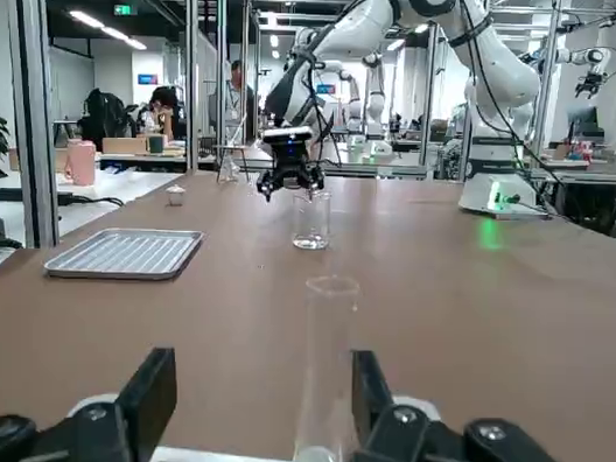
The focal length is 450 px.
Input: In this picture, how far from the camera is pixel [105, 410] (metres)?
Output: 0.105 m
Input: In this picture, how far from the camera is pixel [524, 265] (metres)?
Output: 0.810 m
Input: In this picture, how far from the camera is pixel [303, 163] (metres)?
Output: 0.894 m
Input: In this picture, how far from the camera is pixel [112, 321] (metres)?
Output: 0.514 m
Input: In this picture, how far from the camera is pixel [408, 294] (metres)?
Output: 0.644 m
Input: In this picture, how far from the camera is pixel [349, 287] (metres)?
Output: 0.148 m
